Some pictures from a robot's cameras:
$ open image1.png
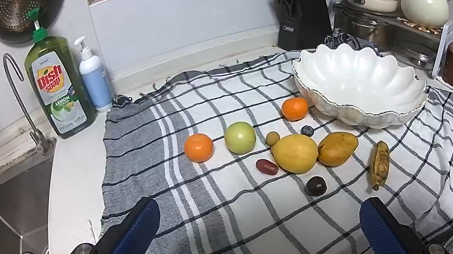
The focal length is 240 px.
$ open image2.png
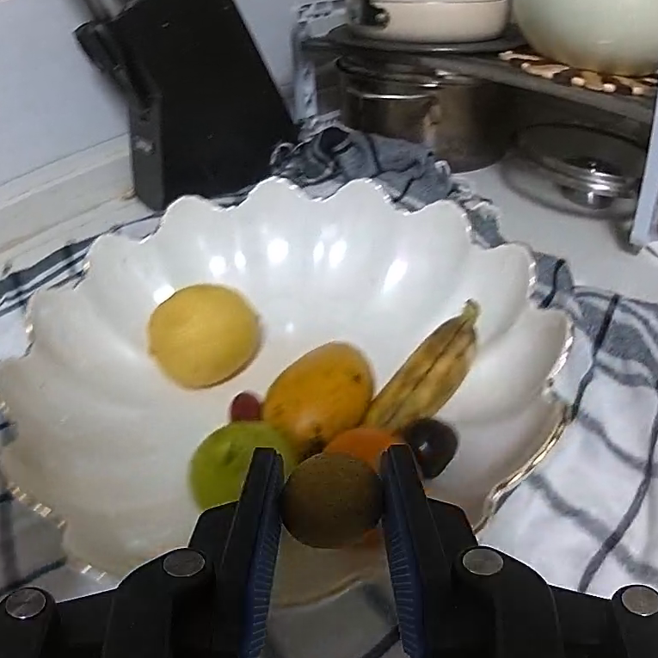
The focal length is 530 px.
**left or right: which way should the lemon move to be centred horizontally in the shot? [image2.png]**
right

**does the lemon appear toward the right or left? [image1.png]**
right

